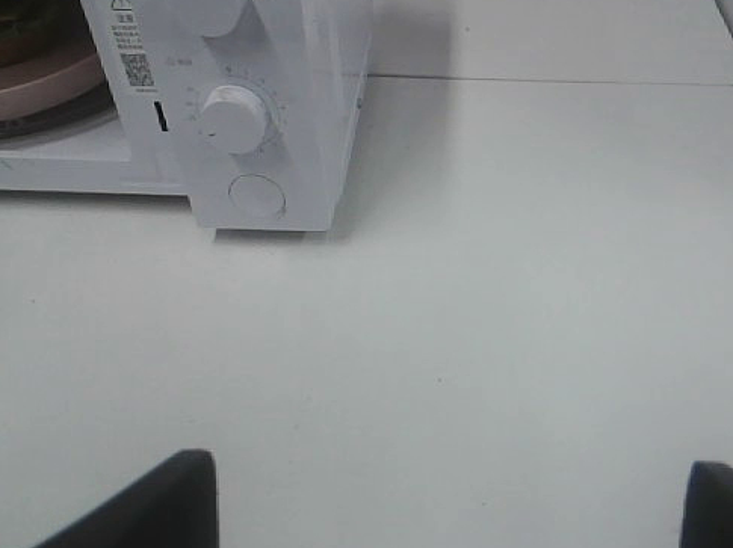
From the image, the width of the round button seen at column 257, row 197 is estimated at 3.6 cm.
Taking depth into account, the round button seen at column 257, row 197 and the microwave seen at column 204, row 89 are 7.9 cm apart.
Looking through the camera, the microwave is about 44.5 cm away.
